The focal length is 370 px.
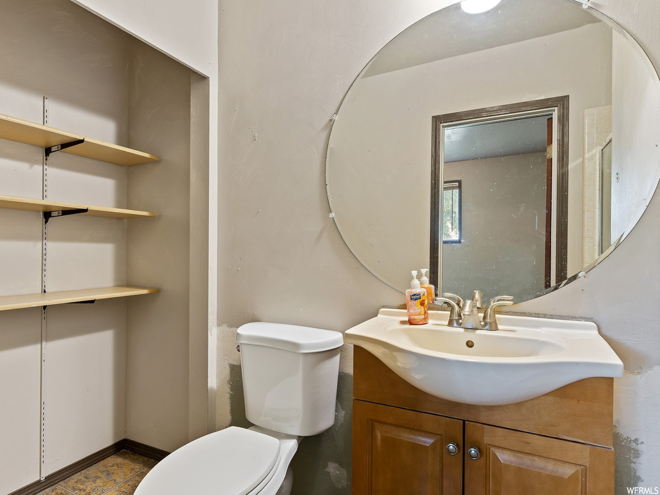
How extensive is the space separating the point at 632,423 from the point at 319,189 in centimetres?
122

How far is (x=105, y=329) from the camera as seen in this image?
1886 mm

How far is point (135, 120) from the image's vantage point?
1982 mm

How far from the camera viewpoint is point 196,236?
66.2 inches

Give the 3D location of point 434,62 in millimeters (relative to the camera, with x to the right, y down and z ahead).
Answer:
(357, -631, 1248)

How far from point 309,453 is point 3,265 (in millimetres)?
1480

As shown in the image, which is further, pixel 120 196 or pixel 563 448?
pixel 120 196

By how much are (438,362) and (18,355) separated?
1.74m

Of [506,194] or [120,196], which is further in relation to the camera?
[120,196]

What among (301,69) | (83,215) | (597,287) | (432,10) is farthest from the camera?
(83,215)

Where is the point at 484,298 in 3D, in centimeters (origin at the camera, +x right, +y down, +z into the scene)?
(49, 16, 116)

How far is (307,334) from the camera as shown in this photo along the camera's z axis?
1.32 metres

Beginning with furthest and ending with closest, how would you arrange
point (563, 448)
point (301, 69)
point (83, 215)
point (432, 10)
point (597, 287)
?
point (83, 215) > point (301, 69) > point (432, 10) > point (597, 287) > point (563, 448)

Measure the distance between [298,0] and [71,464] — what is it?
2300 millimetres

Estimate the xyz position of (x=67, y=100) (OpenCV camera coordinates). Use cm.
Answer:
(-124, -69, 173)

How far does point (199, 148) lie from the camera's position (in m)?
1.68

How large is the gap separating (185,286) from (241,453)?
908 mm

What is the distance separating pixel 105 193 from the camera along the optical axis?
6.25 feet

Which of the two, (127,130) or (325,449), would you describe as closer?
(325,449)

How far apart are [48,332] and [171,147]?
1024mm

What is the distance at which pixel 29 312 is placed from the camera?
5.22 ft

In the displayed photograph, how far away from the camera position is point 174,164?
6.01 feet

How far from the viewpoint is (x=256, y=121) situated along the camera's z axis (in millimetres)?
1595
